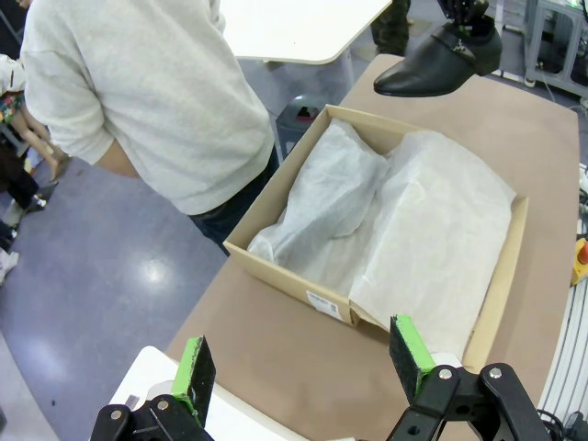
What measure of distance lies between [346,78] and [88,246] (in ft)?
6.553

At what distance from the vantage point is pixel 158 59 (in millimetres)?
471

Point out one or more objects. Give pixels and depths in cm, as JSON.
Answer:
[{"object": "shoe", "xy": [439, 62], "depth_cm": 45.4}, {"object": "brown cardboard box", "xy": [291, 282], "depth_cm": 46.4}]

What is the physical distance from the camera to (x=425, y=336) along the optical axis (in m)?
0.415

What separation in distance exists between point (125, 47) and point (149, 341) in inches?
61.35

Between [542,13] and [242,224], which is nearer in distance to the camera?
[242,224]

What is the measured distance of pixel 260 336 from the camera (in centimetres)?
52.6

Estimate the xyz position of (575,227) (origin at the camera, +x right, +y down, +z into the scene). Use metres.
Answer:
(0.542, 0.003, 0.480)

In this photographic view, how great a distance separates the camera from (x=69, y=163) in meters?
2.733

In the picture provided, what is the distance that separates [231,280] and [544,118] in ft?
2.666

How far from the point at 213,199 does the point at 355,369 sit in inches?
18.61

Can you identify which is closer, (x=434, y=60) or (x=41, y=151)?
(x=434, y=60)

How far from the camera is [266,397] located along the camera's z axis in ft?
1.548

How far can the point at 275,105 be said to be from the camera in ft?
7.427

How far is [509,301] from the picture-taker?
0.456 meters

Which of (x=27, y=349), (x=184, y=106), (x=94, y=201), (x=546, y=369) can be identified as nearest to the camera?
(x=546, y=369)

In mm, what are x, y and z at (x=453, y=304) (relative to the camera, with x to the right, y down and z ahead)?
(233, 115, 441)

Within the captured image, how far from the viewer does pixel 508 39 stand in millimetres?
2136
